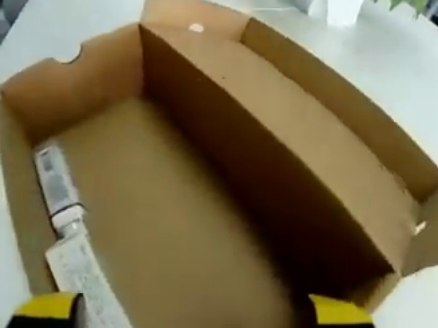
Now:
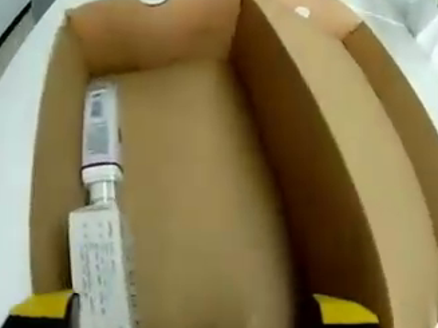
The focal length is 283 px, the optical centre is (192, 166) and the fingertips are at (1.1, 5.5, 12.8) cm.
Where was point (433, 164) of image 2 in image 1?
[361, 113]
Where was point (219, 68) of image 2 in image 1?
[140, 100]
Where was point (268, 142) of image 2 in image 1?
[203, 145]
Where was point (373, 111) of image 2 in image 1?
[289, 91]
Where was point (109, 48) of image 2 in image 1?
[42, 111]
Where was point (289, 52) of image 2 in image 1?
[197, 66]
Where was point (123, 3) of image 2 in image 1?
[44, 68]
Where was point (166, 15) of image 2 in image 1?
[84, 67]
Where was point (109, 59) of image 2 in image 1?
[45, 121]
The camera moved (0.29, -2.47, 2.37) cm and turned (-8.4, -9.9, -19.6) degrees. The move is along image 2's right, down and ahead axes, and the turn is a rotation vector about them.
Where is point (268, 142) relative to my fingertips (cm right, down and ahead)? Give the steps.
Same point in image 1: (203, 145)
Lens distortion: small
With the camera's turn undone = (203, 145) rotated by (8.4, 9.9, 19.6) degrees = (267, 116)
Shift in y = 116 − 142 = -26 px
Pixels from centre = 116 − 166 = -50 px
Depth = (focal length × move down − pixels from centre × move ahead) / shift = (283 × (-2.47) − (-50) × 2.37) / (-26) = (-699.01 − (-118.5)) / (-26) = -580.51 / (-26) = 22.3 cm
Right of the camera ≈ 6.2 cm
Down from the camera ≈ -2.0 cm
From the fingertips = (right, down, depth) − fingertips = (6.2, -2.0, 22.3) − (1.1, 5.5, 12.8) = (5.1, -7.5, 9.5) cm
Would the fingertips close on that exact spot? no
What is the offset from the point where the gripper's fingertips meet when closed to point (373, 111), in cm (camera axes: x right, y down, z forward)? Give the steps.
Same point in image 1: (289, 91)
Lens distortion: too large to triangulate
Depth by eye ≈ 20.0 cm
Right of the camera ≈ 15.2 cm
Down from the camera ≈ -4.7 cm
From the fingertips = (right, down, depth) − fingertips = (15.2, -4.7, 20.0) − (1.1, 5.5, 12.8) = (14.1, -10.2, 7.2) cm
Would the fingertips close on that exact spot? no
